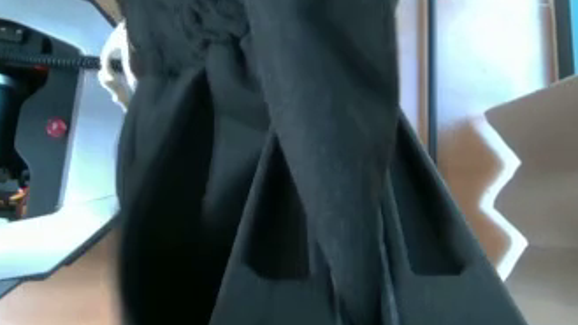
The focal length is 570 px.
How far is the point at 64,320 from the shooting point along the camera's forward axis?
3.482ft

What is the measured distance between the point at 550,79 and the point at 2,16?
44.43 inches

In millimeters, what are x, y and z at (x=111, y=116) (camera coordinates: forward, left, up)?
(884, 280, 73)

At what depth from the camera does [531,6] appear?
1289 mm

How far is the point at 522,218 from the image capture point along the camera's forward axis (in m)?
1.195

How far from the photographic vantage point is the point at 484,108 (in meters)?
1.241

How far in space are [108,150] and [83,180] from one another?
58 millimetres

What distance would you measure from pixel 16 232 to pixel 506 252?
945 mm

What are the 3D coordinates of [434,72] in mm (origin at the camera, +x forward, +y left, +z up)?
(1228, -317, 198)

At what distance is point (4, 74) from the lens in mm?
962

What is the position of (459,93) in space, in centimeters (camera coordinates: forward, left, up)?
(123.4, -37.2, 15.2)

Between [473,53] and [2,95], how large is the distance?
95.8 cm

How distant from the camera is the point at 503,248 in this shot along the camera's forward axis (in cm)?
121.2

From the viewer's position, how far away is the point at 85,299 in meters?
1.072

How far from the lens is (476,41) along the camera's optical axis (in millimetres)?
1256

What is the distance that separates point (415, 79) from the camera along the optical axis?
4.006 ft

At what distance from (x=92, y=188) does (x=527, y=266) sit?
2.864 feet

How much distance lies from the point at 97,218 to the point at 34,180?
17.7cm
